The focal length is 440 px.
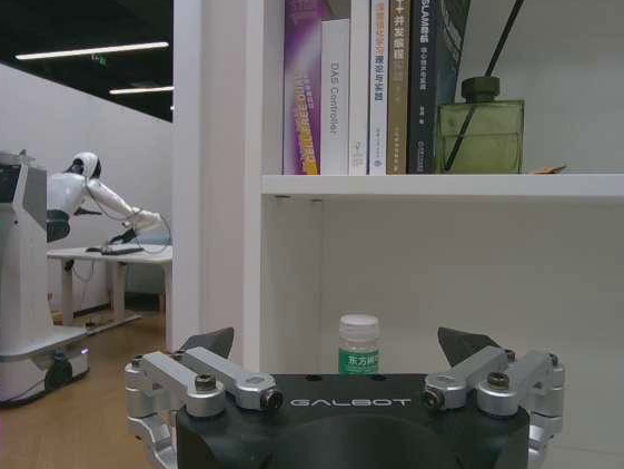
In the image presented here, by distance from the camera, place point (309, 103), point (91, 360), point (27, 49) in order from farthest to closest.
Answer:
point (27, 49)
point (91, 360)
point (309, 103)

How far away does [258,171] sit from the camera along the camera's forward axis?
0.421 meters

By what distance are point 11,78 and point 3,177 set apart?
184.4 centimetres

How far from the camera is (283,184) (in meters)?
0.415

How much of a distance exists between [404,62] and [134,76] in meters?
6.583

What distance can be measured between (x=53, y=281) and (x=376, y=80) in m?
3.792

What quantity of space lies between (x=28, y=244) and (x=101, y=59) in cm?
486.6

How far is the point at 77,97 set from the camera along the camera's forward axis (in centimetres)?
404.7

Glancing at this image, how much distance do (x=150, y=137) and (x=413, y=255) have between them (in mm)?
4908

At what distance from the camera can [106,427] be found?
2.038 metres

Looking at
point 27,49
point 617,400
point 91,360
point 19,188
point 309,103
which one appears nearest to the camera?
point 309,103

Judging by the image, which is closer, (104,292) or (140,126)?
(104,292)

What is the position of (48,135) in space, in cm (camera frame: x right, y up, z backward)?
(-231.1, 86.9, -379.2)

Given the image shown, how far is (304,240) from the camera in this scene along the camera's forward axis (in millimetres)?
564

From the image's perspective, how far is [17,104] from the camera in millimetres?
3552

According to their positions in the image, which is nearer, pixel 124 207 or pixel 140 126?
pixel 124 207

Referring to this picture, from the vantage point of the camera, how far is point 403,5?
0.428 metres

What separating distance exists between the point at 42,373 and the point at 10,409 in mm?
209

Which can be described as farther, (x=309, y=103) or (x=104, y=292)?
(x=104, y=292)

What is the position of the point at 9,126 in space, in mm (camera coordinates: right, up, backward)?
(-2435, 869, -3479)

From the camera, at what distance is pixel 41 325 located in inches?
93.48

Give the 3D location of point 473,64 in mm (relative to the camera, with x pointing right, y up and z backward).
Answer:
(218, 231, -585)

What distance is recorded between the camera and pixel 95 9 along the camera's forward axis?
5.455 m
